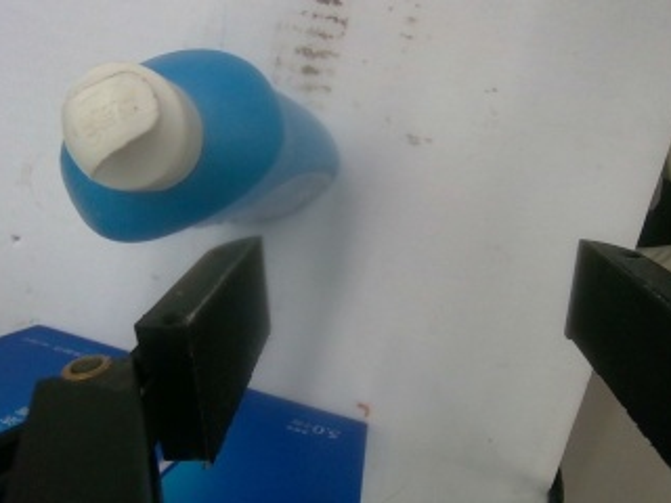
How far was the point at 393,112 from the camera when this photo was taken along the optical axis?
0.29 metres

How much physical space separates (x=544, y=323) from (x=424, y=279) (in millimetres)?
87

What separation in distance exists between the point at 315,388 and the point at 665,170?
1.456 feet

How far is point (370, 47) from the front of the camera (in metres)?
0.29

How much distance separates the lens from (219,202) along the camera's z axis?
0.15 metres

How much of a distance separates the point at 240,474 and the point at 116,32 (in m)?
0.28

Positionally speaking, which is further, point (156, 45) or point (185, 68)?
point (156, 45)

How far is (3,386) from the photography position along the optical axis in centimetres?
25.3

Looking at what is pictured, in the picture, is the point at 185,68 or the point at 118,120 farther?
the point at 185,68

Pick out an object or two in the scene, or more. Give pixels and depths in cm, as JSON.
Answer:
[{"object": "bottle", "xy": [212, 147], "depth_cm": 13.4}]

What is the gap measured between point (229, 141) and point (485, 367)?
0.798 feet

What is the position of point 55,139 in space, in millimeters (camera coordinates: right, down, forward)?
(-187, -75, 320)

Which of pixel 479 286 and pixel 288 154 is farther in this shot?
pixel 479 286

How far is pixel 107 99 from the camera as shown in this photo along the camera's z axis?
0.11m

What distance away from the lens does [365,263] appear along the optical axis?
1.005 feet

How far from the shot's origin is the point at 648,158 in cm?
27.9

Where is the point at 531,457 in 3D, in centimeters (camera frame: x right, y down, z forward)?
(13.9, 14.6, 31.0)

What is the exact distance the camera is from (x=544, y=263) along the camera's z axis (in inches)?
11.56
